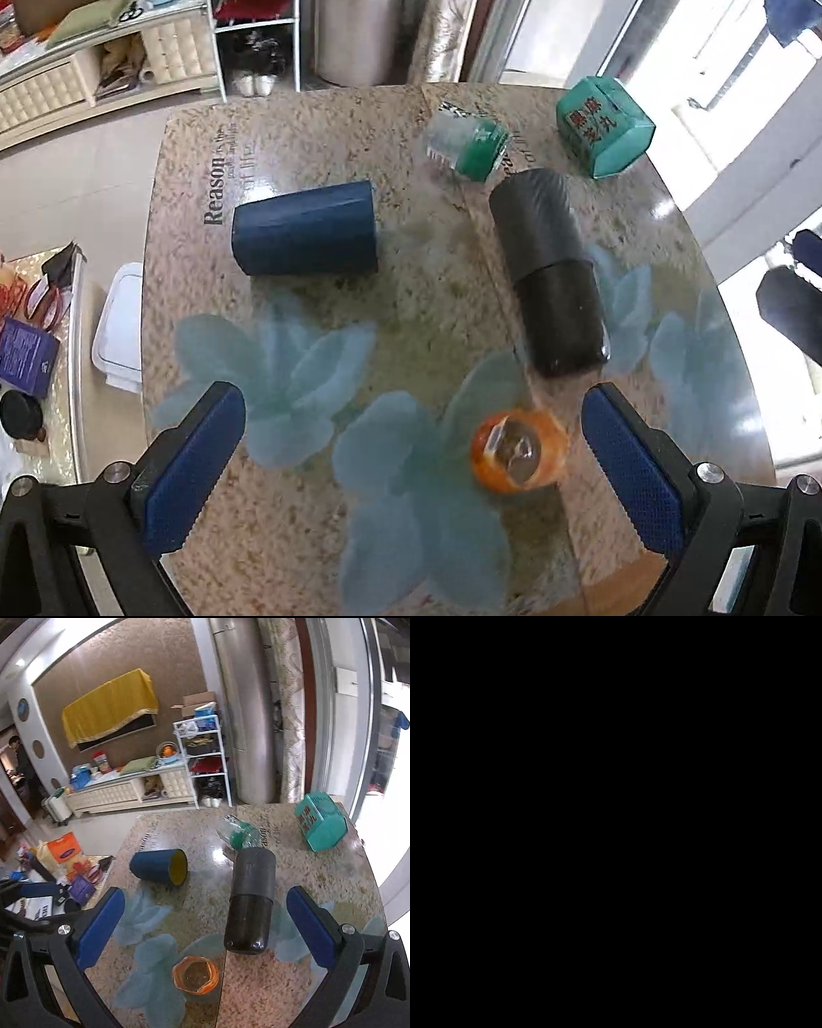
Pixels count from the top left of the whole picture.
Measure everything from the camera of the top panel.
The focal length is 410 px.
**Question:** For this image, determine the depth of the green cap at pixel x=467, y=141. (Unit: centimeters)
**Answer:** 38.1 centimeters

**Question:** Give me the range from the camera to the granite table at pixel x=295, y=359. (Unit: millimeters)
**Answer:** 313 millimeters

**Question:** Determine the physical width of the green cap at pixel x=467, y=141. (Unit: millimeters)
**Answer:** 80 millimeters

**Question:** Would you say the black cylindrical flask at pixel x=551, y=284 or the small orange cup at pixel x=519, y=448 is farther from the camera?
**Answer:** the black cylindrical flask

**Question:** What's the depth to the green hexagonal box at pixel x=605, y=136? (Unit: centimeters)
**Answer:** 40.8 centimeters

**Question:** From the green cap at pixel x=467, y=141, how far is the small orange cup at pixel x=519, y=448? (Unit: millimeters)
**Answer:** 280 millimeters

